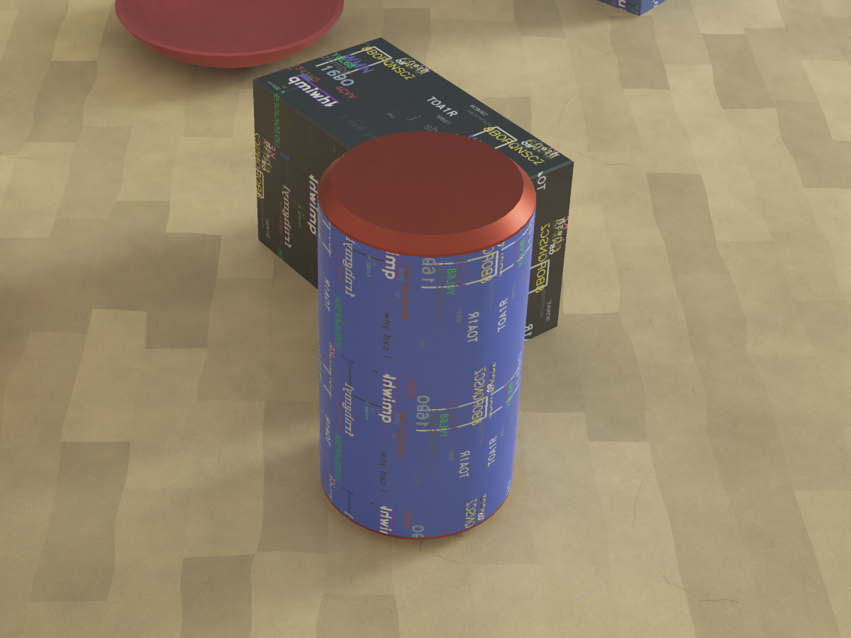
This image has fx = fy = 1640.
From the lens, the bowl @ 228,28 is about 0.82m away.
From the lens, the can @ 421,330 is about 0.49m away.
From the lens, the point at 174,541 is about 0.54m away.
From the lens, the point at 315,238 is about 0.64m away.
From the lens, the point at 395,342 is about 0.49m away.
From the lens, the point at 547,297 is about 0.62m away.
